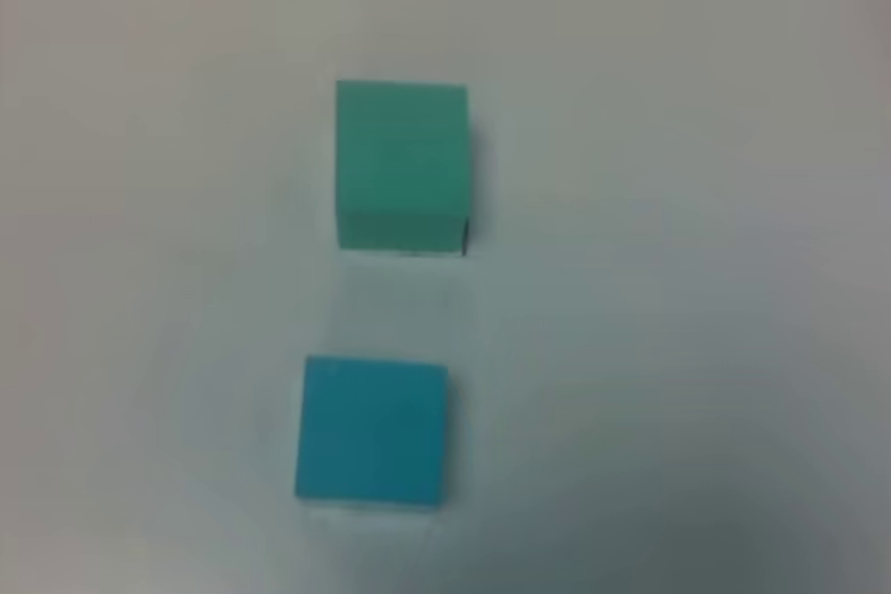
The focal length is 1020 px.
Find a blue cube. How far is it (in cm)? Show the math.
Pixel: (373, 430)
Opposite edges: (301, 427), (449, 438)
Apparent size = √((449 - 301)² + (438 - 427)²) = 148 px
Real size ≈ 4.0 cm
Depth = focal length × real size / apparent size = 1020 × 4.0 / 148 = 27.6 cm
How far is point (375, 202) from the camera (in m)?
0.296
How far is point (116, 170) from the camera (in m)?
0.329
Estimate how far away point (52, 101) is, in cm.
33.2
